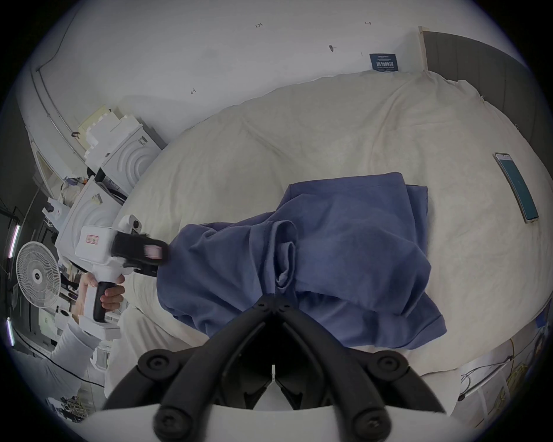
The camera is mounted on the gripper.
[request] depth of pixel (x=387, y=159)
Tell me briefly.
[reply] Close to 22.4 centimetres.
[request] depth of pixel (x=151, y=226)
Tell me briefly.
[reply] Close to 40.9 centimetres.
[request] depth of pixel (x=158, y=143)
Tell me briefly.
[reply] Close to 124.6 centimetres.
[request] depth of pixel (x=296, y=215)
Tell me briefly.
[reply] Close to 19.1 centimetres.
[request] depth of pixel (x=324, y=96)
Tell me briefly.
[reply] Close to 46.2 centimetres.
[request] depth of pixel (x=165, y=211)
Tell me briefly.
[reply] Close to 40.9 centimetres.
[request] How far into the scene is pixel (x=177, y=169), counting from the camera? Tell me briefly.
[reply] Roughly 56.5 centimetres from the viewpoint.
